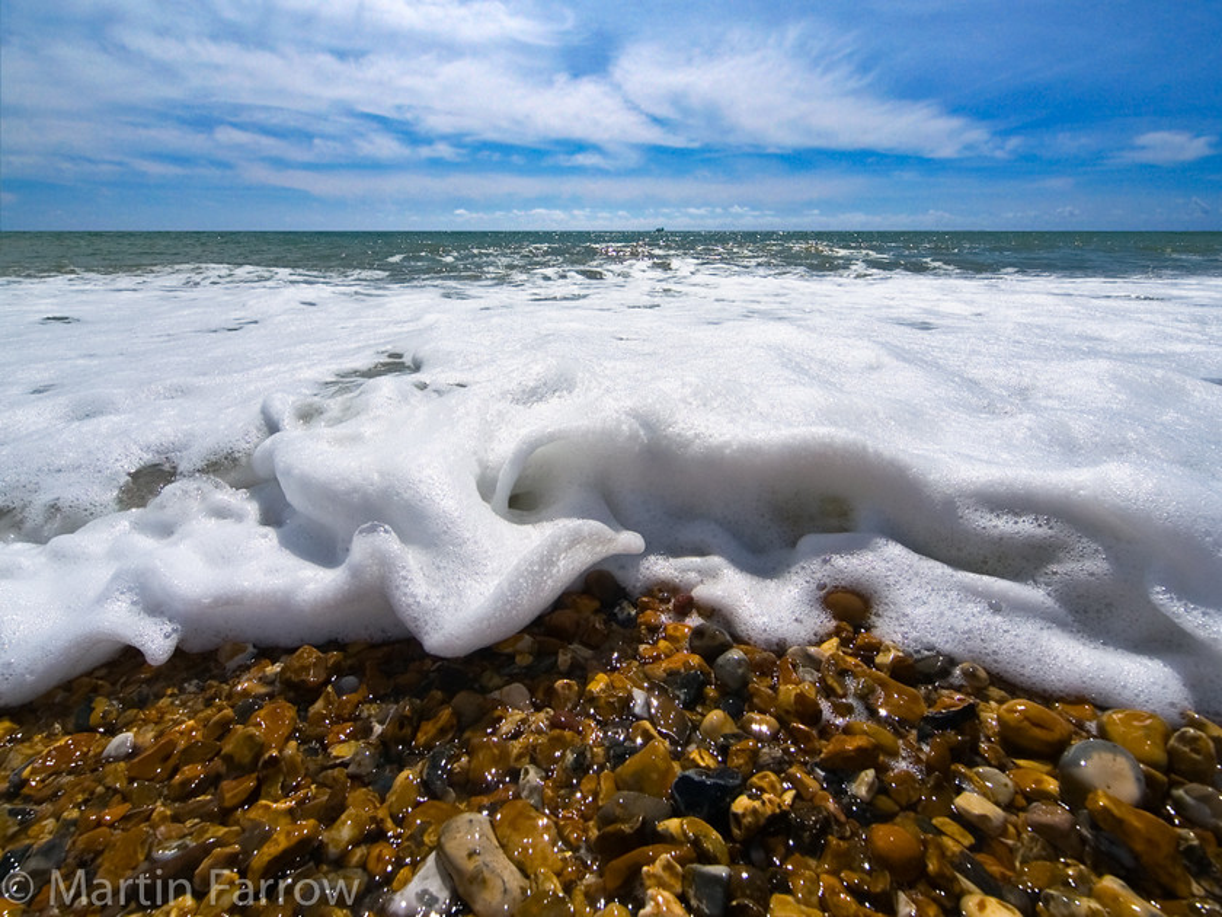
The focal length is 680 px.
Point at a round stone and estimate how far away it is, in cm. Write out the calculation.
Location: (1100, 773)
Endpoints: (1056, 767), (1144, 777)
Span in the image = √((1144 - 1056)² + (777 - 767)²) = 89 px
Real span ≈ 4.6 cm
Depth = focal length × real span / span in the image = 680 × 4.6 / 89 = 35.1 cm
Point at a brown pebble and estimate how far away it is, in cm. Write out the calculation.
Location: (1033, 729)
Endpoints: (997, 715), (1068, 743)
Span in the image = √((1068 - 997)² + (743 - 715)²) = 76 px
Real span ≈ 4.3 cm
Depth = focal length × real span / span in the image = 680 × 4.3 / 76 = 38.5 cm
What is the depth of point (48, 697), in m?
0.445
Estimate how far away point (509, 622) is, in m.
0.459
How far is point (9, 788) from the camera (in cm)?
38.0
